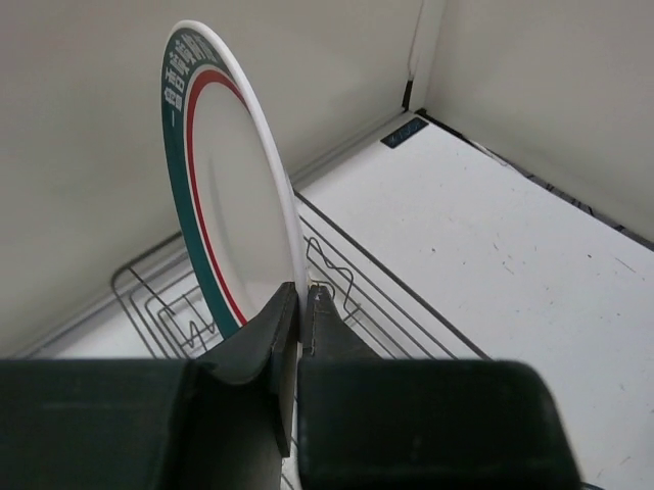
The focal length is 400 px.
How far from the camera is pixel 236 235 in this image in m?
0.216

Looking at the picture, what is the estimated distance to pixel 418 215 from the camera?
64.9 centimetres

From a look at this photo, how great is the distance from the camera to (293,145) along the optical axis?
655 mm

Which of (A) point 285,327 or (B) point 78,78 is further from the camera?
(B) point 78,78

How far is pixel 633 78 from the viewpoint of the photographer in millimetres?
557

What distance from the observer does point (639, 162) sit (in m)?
0.613

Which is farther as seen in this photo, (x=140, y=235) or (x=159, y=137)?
(x=140, y=235)

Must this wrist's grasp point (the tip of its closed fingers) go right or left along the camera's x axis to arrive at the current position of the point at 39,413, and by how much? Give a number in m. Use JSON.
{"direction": "left", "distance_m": 0.017}

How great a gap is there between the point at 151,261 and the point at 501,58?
0.659m

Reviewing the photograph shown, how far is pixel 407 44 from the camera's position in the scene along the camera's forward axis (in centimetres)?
69.8

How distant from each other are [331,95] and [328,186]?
0.482 feet

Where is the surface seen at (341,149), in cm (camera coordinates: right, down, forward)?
(4.2, -18.4, 74.1)

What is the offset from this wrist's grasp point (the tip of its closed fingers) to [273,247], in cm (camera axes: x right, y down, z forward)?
(-1.6, -1.7, 3.6)

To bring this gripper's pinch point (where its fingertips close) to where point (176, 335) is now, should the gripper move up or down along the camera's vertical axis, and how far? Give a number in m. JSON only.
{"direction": "down", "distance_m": 0.100}

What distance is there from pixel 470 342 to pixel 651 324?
25.0 centimetres

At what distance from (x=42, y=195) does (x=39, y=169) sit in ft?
0.104

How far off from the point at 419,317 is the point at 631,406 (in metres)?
0.264

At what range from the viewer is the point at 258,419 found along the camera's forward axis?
0.061 m

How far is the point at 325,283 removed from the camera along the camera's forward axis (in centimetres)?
57.9

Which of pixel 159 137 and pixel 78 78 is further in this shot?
pixel 159 137

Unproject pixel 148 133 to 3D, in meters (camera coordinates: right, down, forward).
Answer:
(-0.197, -0.134, 0.461)

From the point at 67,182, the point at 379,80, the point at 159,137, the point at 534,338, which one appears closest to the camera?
the point at 67,182

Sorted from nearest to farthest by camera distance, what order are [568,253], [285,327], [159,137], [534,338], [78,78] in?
[285,327] → [78,78] → [159,137] → [534,338] → [568,253]

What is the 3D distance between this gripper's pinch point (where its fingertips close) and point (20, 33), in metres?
0.355

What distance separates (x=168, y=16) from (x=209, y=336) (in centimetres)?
37.7

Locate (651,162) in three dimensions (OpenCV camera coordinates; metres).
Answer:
(0.503, -0.131, 0.601)

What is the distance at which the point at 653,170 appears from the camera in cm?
60.6
